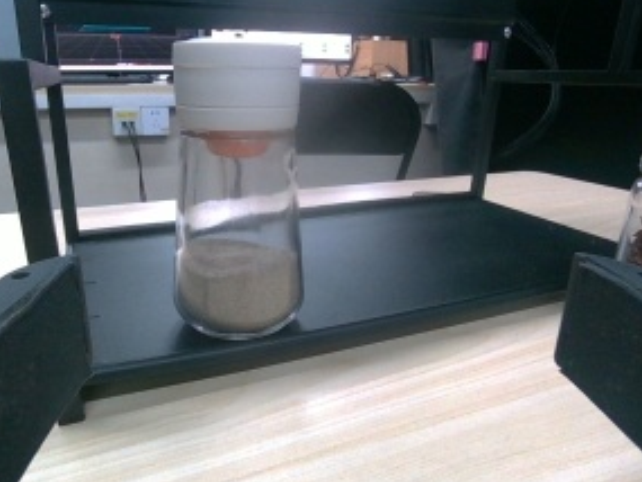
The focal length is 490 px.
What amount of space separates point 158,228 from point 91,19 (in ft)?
0.648

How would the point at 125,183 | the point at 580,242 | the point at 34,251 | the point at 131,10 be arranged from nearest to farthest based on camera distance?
the point at 34,251 → the point at 131,10 → the point at 580,242 → the point at 125,183

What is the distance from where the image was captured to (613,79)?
46.9 centimetres

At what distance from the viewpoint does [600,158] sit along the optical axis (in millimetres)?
1624

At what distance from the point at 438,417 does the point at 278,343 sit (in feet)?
0.307

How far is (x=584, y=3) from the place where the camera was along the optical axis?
189.7 centimetres

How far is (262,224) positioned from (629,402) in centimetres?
20.8

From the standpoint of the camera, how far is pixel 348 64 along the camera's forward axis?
2300mm

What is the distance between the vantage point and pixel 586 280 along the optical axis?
8.9 centimetres

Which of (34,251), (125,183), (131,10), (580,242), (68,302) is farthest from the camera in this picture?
(125,183)

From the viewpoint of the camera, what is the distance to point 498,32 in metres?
0.540

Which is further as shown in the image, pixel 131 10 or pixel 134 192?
pixel 134 192

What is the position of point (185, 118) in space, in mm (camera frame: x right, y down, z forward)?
(-70, -63, 246)

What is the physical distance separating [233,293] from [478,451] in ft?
0.478

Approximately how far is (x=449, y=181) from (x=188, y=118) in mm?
641

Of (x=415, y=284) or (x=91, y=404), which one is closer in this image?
(x=91, y=404)

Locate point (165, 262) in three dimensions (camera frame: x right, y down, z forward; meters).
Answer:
(-0.132, 0.018, 0.406)

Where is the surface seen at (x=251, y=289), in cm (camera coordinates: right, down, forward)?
(-4.0, 2.7, 27.5)

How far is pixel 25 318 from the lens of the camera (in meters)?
0.069

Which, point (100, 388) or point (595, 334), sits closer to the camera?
point (595, 334)

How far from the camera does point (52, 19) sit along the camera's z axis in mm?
345

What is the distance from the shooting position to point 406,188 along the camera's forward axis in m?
0.760

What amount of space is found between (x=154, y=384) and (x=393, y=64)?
2.326 meters
